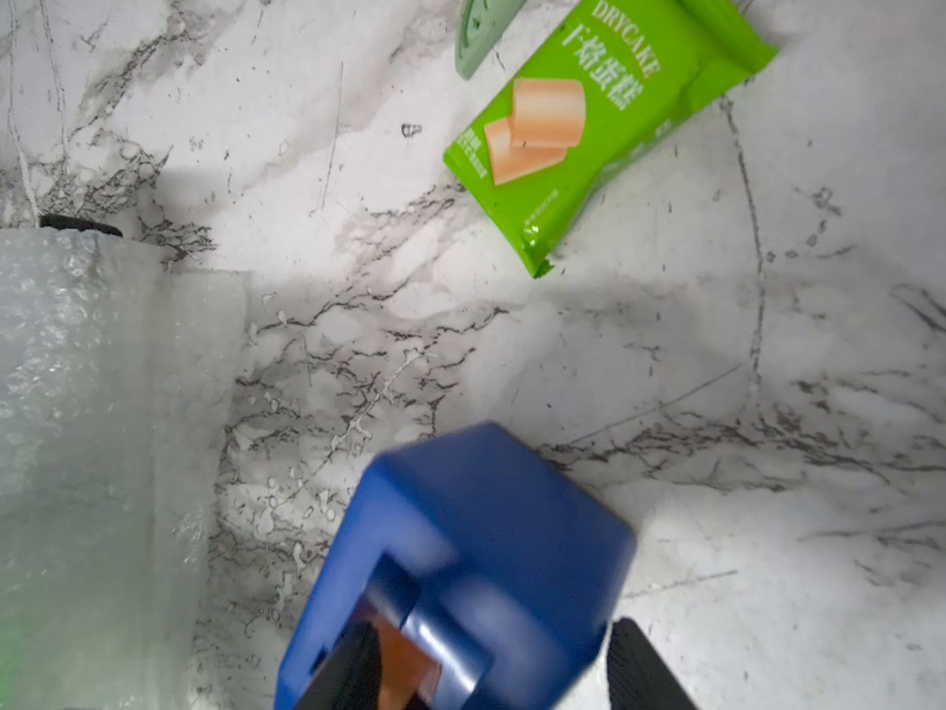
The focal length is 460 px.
Along the approach direction, how far is the green packet past the fingertips?

That'd be 84 mm.

Along the approach direction, how far is the bubble wrap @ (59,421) past the fingertips?

That'd be 118 mm.

need to line the fingers up with the green packet, which way, left or right?

Going by the photo, right.

Which side of the fingers is the bubble wrap on, and how far over?

Approximately 196 mm left.

